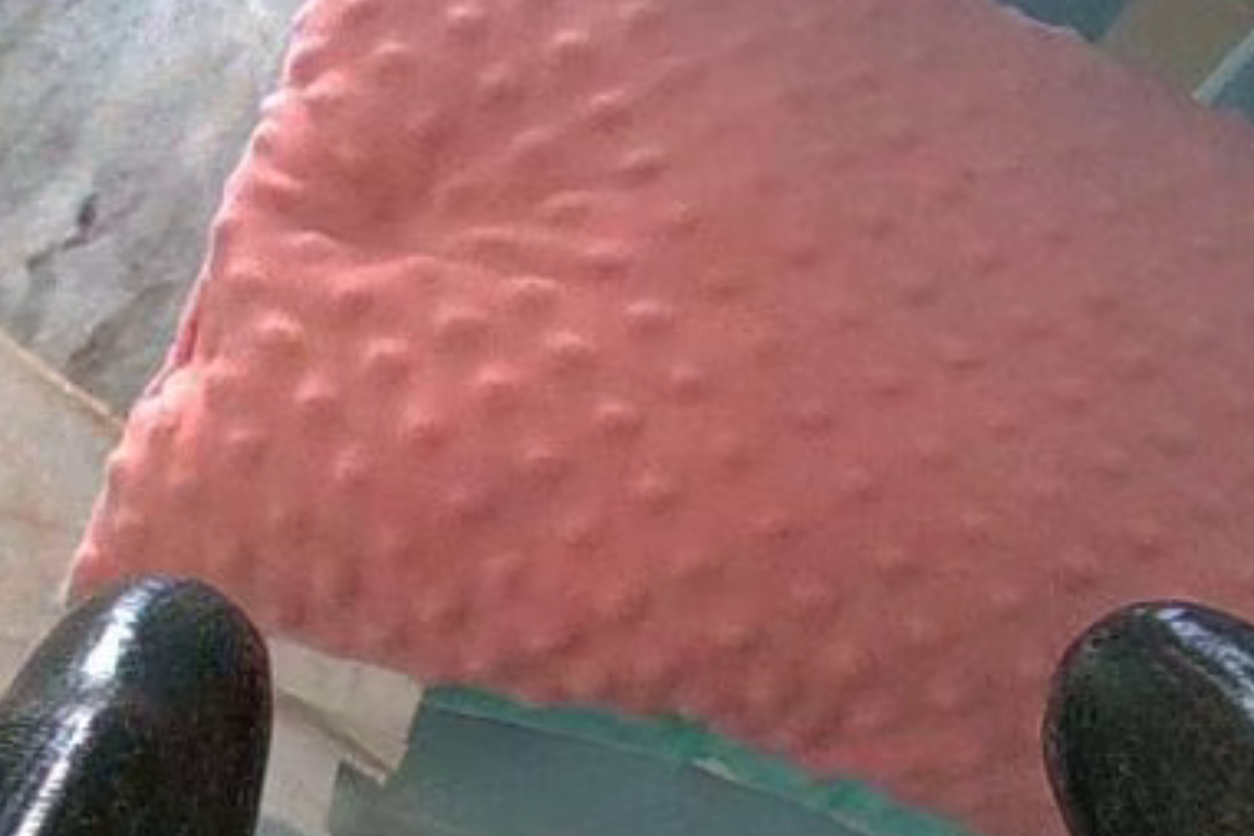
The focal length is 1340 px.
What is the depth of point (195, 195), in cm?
81.1
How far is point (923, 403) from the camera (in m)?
0.312
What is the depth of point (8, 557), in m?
0.716
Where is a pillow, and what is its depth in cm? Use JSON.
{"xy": [715, 324], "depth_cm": 31.4}
